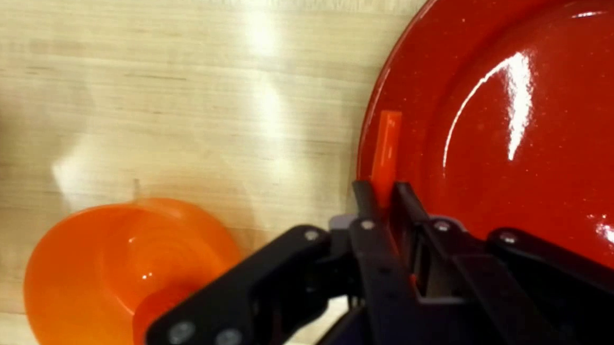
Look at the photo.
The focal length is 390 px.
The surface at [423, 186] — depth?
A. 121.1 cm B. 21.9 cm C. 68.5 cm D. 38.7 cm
B
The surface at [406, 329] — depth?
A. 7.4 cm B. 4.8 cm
A
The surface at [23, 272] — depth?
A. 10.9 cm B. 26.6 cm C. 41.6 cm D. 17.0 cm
B
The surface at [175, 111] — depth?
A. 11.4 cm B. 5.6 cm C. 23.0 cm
C
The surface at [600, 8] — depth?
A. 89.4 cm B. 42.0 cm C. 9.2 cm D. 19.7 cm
D
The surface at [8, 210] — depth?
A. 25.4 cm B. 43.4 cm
A
